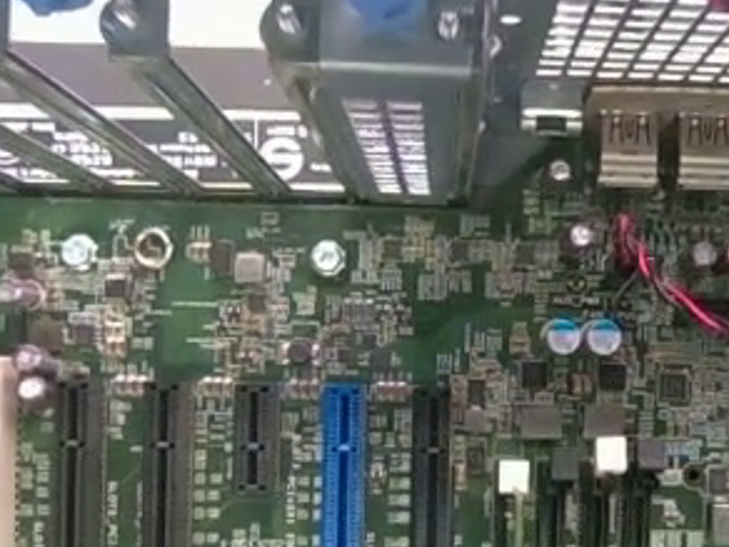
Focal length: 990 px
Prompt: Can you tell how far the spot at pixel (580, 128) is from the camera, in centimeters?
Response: About 21.2 cm.

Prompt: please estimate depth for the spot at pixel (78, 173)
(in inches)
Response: About 8.7 in.

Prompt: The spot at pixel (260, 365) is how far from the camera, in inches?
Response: About 9.4 in.

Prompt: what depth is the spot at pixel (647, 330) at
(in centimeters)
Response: About 23.1 cm.

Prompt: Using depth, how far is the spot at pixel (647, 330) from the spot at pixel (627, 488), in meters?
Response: About 0.038 m.

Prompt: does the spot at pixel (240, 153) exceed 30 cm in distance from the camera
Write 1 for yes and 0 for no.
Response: 0

